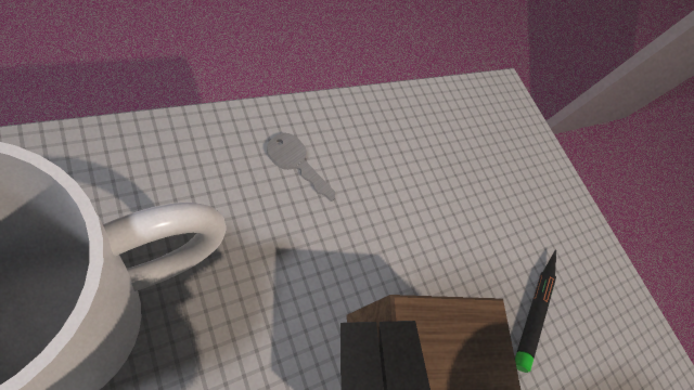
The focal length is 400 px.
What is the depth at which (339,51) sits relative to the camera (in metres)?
1.29

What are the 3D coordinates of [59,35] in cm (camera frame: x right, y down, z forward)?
(-70.7, -39.3, 99.1)

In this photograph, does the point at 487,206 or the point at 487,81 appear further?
the point at 487,81

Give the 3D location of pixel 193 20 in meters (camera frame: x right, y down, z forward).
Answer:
(-0.436, -0.498, 1.146)

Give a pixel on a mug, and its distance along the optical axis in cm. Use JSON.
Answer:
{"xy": [60, 269], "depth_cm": 17.2}

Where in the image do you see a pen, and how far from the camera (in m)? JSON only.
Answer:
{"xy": [536, 317], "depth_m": 0.238}

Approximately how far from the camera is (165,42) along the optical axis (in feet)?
3.56

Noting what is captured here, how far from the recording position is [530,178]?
0.980 ft

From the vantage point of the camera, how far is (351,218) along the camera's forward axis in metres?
0.23

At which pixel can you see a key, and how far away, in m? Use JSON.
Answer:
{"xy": [295, 158], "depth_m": 0.235}

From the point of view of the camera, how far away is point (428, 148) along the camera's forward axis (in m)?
0.28

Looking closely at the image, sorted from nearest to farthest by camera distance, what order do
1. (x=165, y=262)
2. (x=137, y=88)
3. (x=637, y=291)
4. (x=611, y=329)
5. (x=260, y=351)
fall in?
(x=165, y=262)
(x=260, y=351)
(x=611, y=329)
(x=637, y=291)
(x=137, y=88)

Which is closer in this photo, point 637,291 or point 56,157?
point 56,157

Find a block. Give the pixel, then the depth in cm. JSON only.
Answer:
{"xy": [454, 338], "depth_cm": 16.3}

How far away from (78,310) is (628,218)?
169.8 cm

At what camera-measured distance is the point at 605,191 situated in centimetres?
144.3

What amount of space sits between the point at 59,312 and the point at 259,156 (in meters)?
0.12

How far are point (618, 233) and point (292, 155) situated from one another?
1495mm

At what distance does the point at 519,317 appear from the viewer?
0.24 m

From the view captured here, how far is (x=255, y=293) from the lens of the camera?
199 mm

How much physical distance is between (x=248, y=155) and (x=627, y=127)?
1889 millimetres
